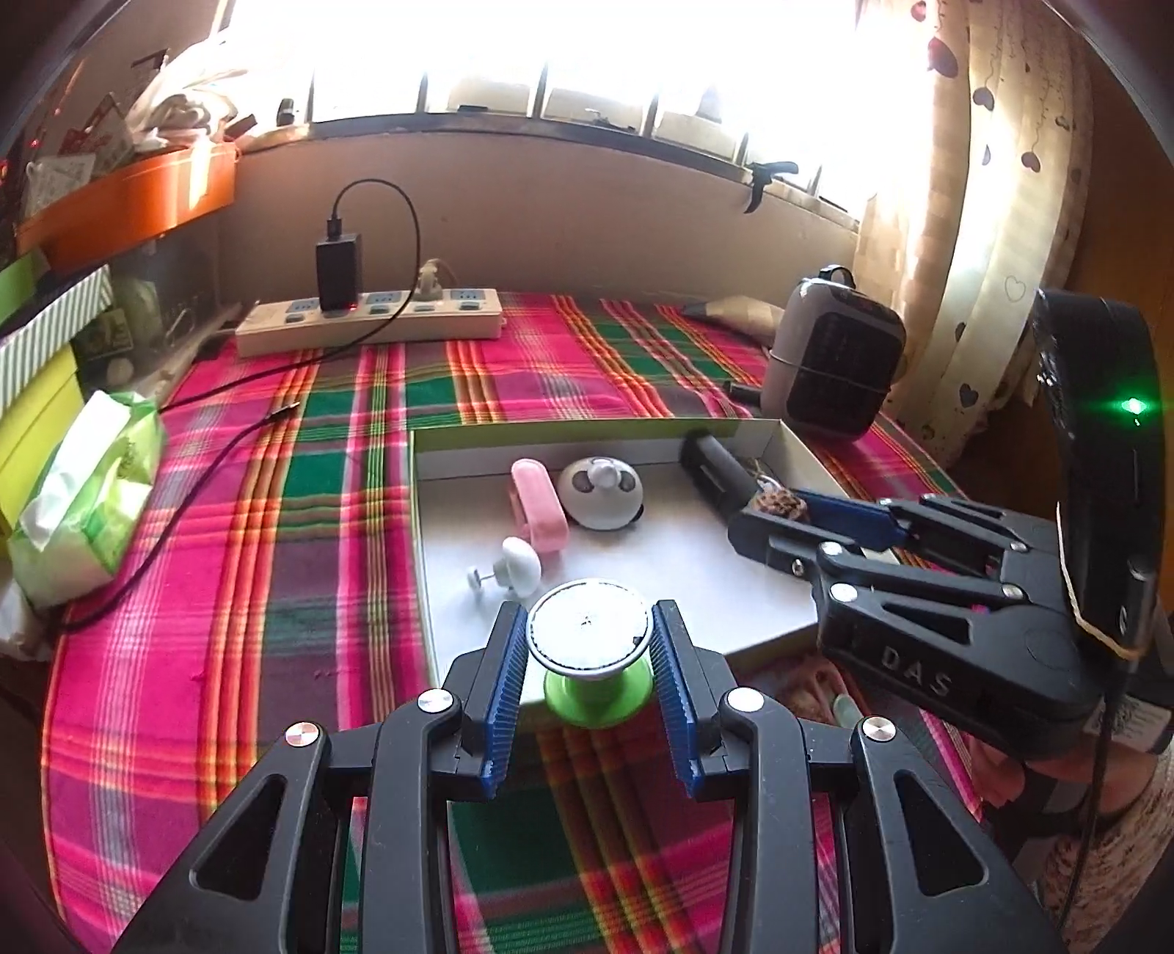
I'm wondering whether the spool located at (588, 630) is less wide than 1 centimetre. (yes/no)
no
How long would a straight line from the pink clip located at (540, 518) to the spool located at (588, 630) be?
Roughly 9.8 centimetres.
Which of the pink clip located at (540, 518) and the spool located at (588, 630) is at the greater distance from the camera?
I'd go with the pink clip.
